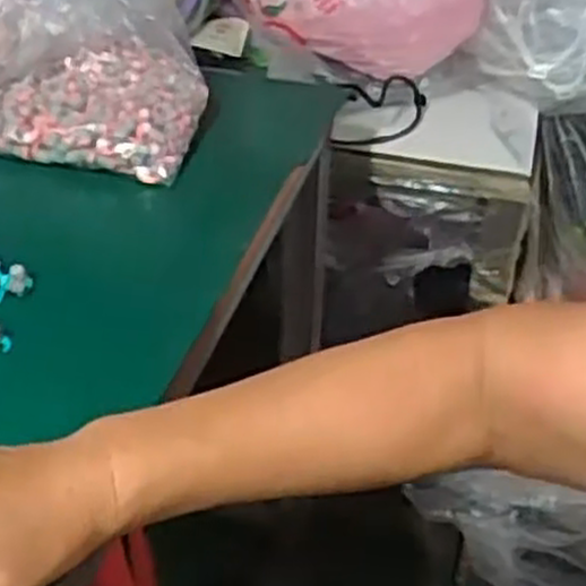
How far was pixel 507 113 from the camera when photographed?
0.951m

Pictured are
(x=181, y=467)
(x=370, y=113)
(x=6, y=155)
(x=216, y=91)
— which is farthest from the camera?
(x=370, y=113)

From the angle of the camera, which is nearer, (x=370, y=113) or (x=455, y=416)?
(x=455, y=416)

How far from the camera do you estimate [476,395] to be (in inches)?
16.22

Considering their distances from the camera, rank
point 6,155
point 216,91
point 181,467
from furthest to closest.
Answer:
point 216,91 > point 6,155 > point 181,467

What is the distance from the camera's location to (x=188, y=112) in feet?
2.348

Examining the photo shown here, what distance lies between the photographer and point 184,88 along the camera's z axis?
2.402ft

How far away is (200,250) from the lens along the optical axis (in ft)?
3.101

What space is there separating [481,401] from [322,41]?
54.3 centimetres

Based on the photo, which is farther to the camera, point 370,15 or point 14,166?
point 370,15

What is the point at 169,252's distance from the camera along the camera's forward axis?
36.52 inches

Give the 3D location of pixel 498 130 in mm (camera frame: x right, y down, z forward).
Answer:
(213, -168, 921)

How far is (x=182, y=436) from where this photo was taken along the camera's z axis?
39.9cm

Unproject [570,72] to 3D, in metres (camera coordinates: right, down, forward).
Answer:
(0.281, -0.222, 0.898)

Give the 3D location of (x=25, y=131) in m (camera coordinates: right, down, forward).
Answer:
(-0.207, -0.125, 0.683)

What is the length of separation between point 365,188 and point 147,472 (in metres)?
0.570

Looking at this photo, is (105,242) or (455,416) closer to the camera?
(455,416)

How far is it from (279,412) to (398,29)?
0.550 meters

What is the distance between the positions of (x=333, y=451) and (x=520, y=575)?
581 millimetres

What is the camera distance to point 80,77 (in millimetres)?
729

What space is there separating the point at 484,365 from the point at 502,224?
1.536 feet

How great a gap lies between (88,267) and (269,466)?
21.69 inches

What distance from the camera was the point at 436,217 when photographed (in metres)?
0.883
